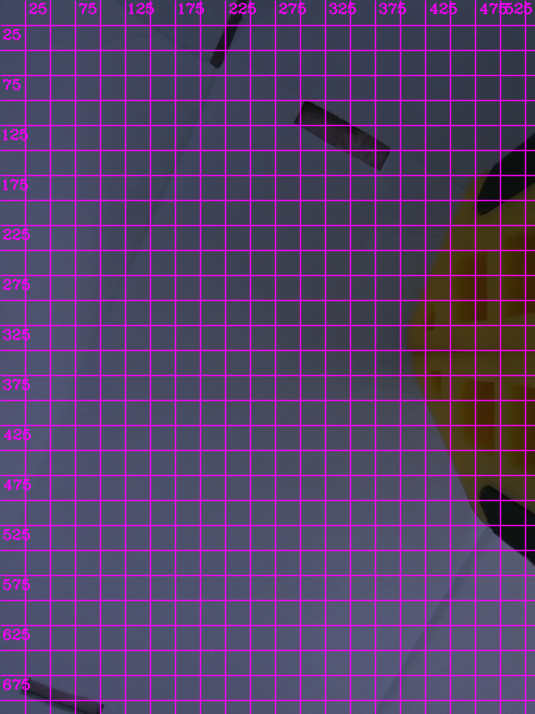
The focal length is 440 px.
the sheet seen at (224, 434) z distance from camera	98mm.
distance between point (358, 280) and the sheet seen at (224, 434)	45mm.
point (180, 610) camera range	104mm.
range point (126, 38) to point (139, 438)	82mm.
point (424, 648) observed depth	109mm.
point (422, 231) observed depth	93mm.
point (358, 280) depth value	94mm.
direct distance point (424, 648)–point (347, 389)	71mm.
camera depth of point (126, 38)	85mm.
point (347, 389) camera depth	98mm.
